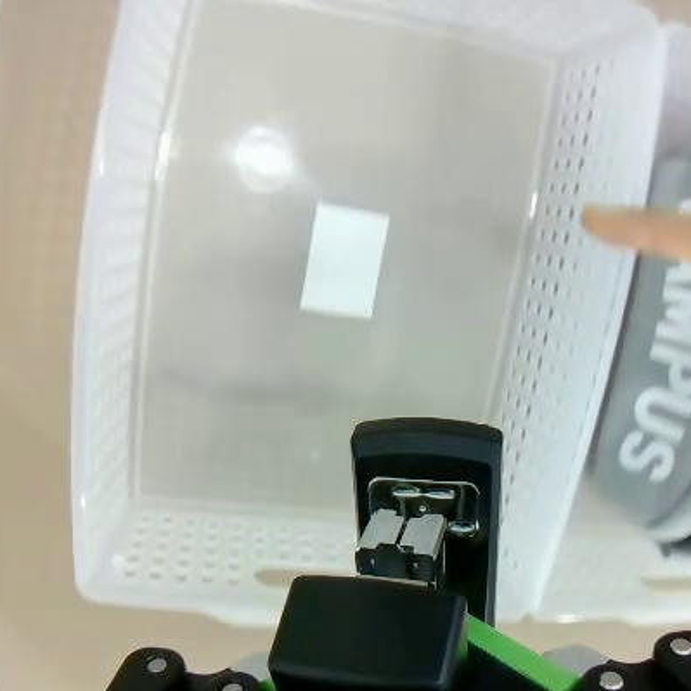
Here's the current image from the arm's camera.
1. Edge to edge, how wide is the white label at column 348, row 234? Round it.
4 centimetres
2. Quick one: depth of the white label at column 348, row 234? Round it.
29 centimetres
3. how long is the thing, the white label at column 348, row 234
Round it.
5 centimetres
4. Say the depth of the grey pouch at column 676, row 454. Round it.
30 centimetres
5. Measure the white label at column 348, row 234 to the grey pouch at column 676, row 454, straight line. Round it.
20 centimetres
